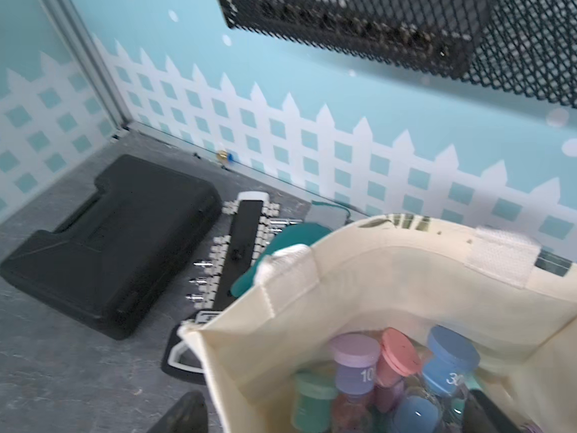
To be in line with the canvas bag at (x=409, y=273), the fingertips should slide 54 mm right.
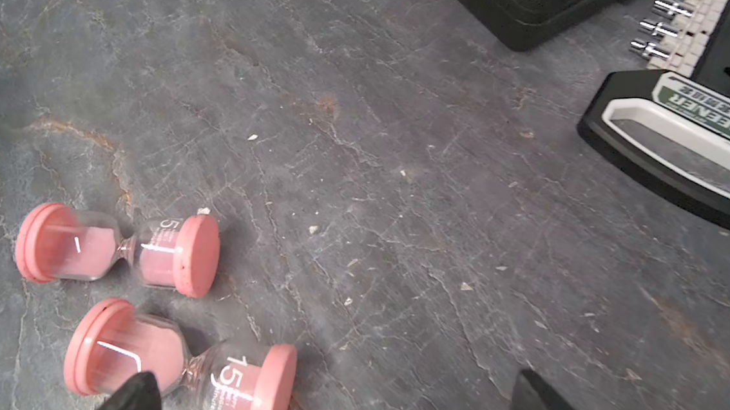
To be in line with the pink hourglass at (x=241, y=376), the fingertips should slide 44 mm left.
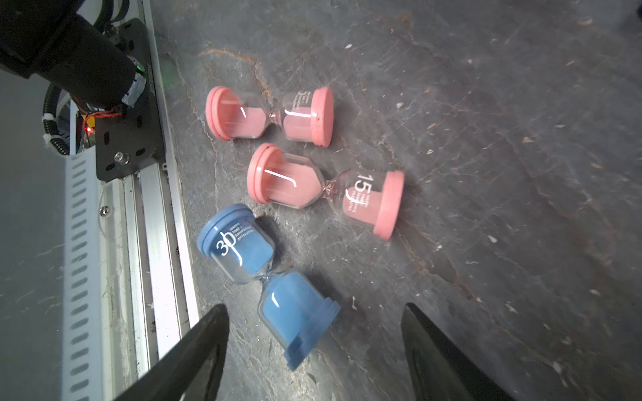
To be in line with the pink hourglass at (x=286, y=180), the fingertips should slide 22 mm left.
